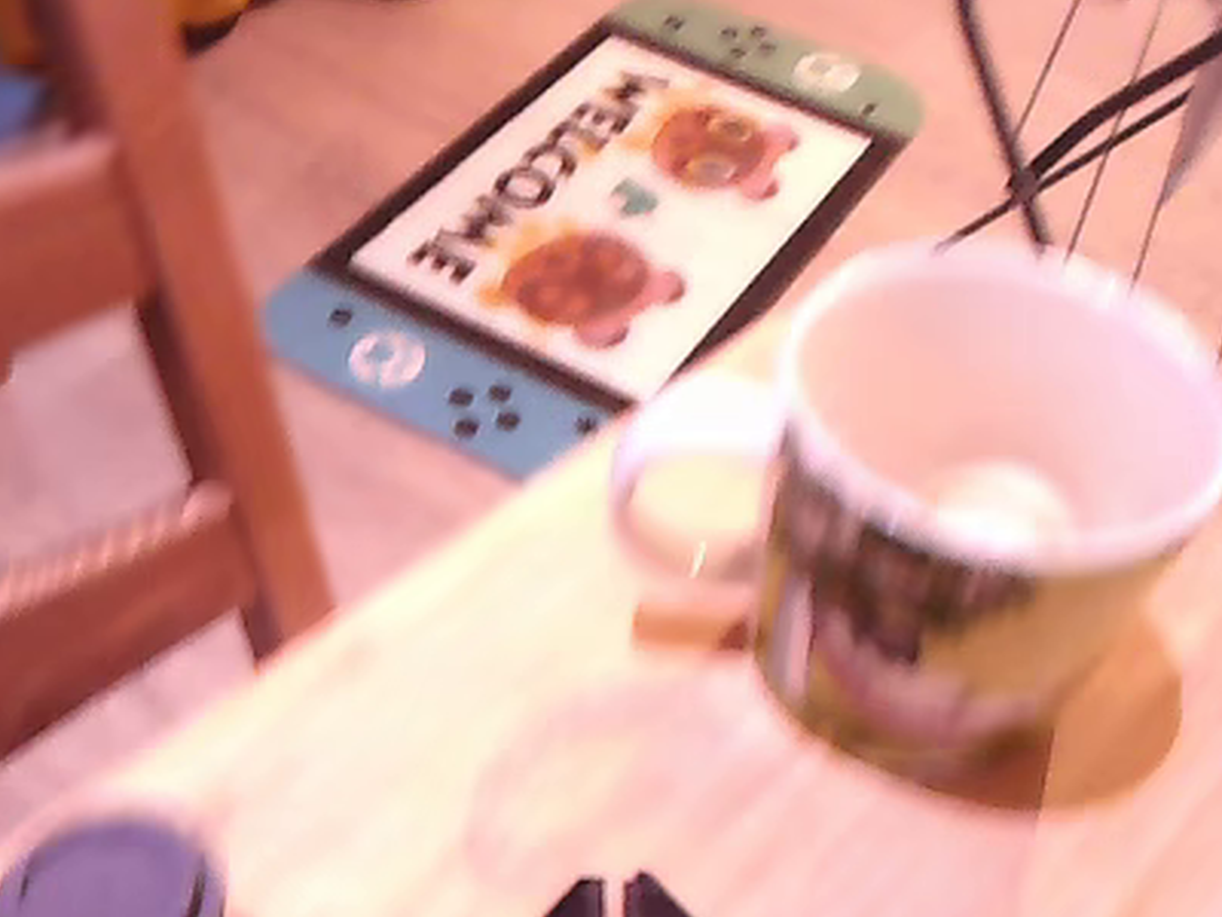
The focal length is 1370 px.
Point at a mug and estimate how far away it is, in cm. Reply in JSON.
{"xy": [991, 432], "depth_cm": 29.4}
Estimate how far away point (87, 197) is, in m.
0.395
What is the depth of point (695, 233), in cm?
155.8
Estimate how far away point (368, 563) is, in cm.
125.0
